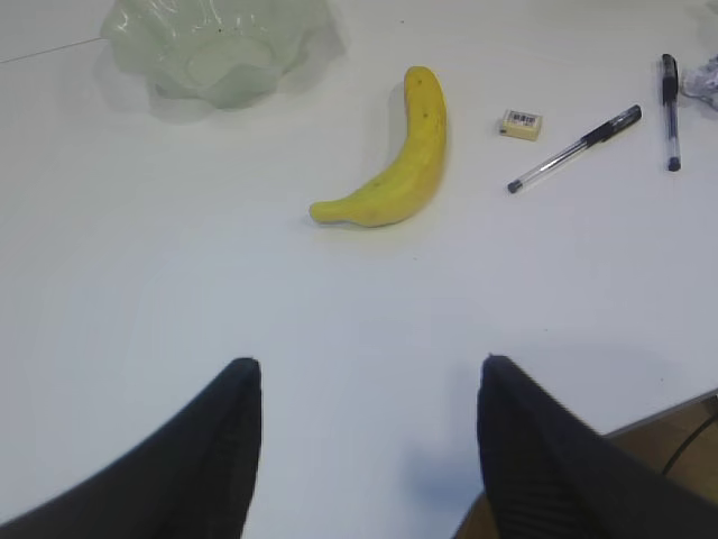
Which of the small eraser near [522, 124] and the yellow banana near [398, 163] is closer to the fingertips of the robot arm?
Answer:
The yellow banana
